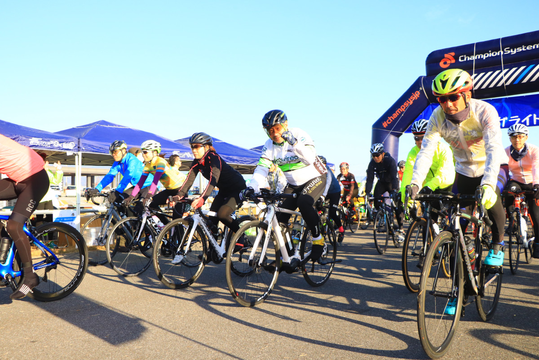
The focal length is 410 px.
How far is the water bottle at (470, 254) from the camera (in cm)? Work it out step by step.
Edges: (466, 235), (474, 269)
Physical span ≈ 28.0 cm
Apparent span = √((474 − 466)² + (269 − 235)²) = 35 px
Depth = focal length × physical span / apparent span = 410 × 28.0 / 35 = 328.0 cm
